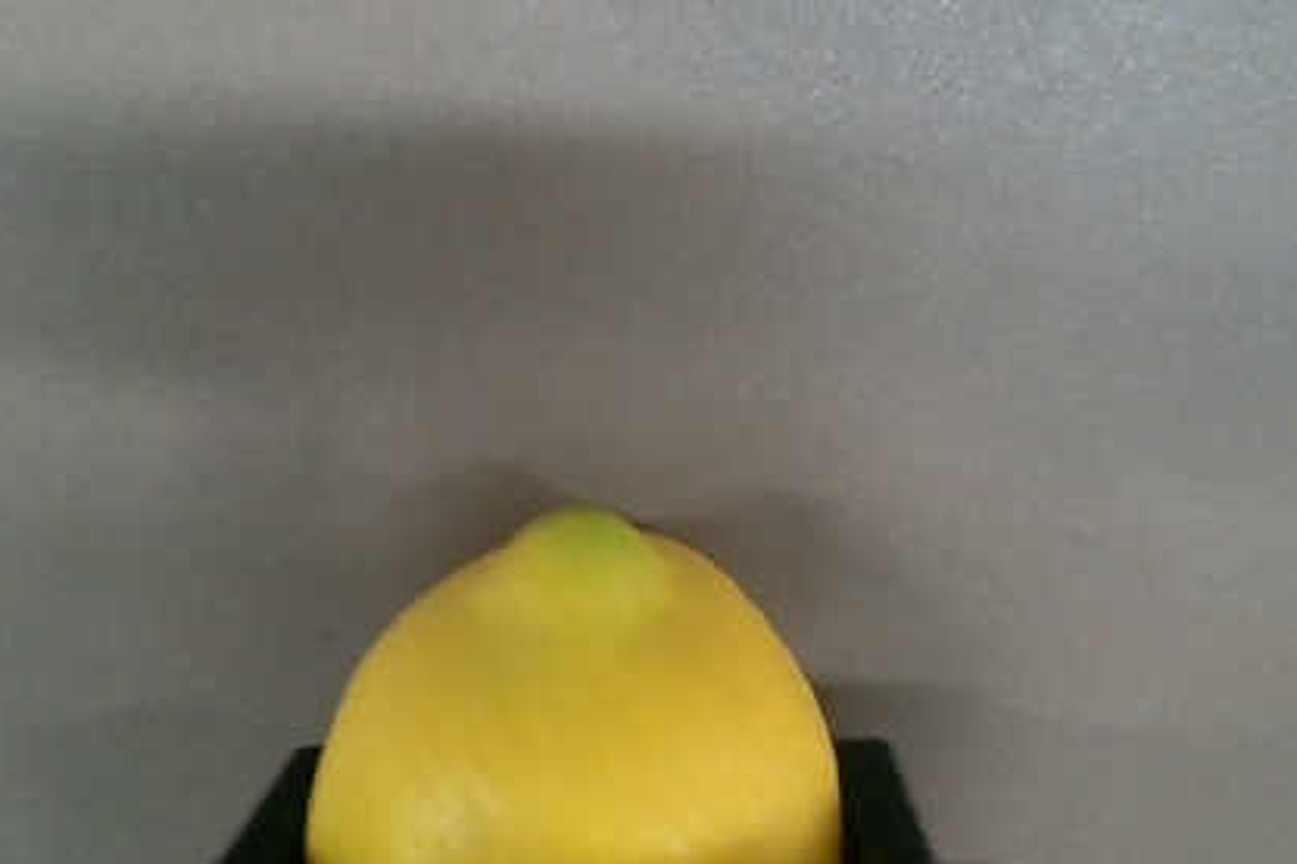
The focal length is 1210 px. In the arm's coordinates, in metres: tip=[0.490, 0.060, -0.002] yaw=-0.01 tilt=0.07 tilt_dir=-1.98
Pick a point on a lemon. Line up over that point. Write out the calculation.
Lemon: pixel (572, 840)
Spot straight below the gripper: (592, 793)
Error right in the image ≈ 0.002 m
Error up in the image ≈ 0.019 m, ignoring height (the point only appears below the landing spot because of the viewpoint)
Image right, in the arm's axes = (cos(yaw), sin(yaw)) = (cos(-0.01), sin(-0.01)) = (1.000, -0.010)
Image up, in the arm's axes = (-sin(yaw), cos(yaw)) = (0.010, 1.000)
Move = error right × image right + error up × image up = 0.002 × (1.000, -0.010) + 0.019 × (0.010, 1.000) = (0.002, 0.019) m
Goal = tip + move = (0.490, 0.060) + (0.002, 0.019) = (0.492, 0.079) m
Length of the move = √(0.002² + 0.019²) = 0.019 m
Lined up before the move (within 0.02 m)? 0.019 < 0.02, so yes
